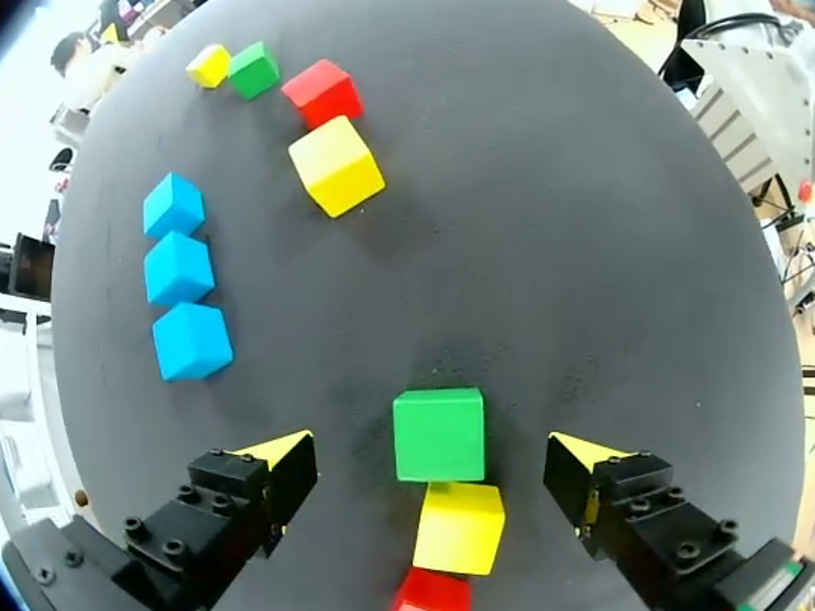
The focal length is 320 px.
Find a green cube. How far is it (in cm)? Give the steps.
Pixel: (437, 432)
Endpoints: (393, 435), (484, 435)
Apparent size = 484 - 393 = 91 px
True size ≈ 3.1 cm
Depth = focal length · true size / apparent size = 320 · 3.1 / 91 = 10.9 cm
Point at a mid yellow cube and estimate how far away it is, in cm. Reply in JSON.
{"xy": [334, 164], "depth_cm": 11.6}
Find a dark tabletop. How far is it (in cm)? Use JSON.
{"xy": [613, 252], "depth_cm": 13.0}
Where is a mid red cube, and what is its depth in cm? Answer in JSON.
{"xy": [322, 90], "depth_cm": 12.2}
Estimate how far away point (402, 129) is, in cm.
14.8
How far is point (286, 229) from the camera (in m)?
0.15
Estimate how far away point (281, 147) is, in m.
0.16
